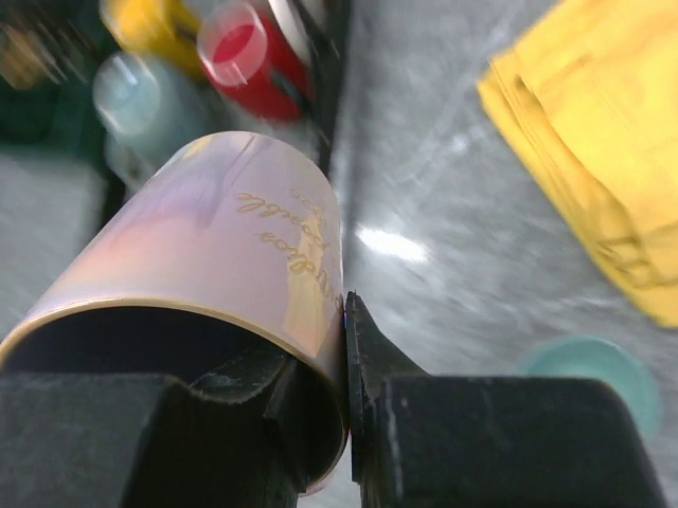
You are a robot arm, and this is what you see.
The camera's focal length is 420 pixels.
Q1. Pixel <511, 69> closer than pixel <122, 196>?
A1. Yes

Q2. Pixel <469, 85> closer than pixel <66, 64>?
A2. Yes

Q3. Pixel <426, 333> closer than pixel <145, 55>?
A3. Yes

Q4. the camera and pixel <315, 339> less than 20 centimetres apart?
A4. Yes

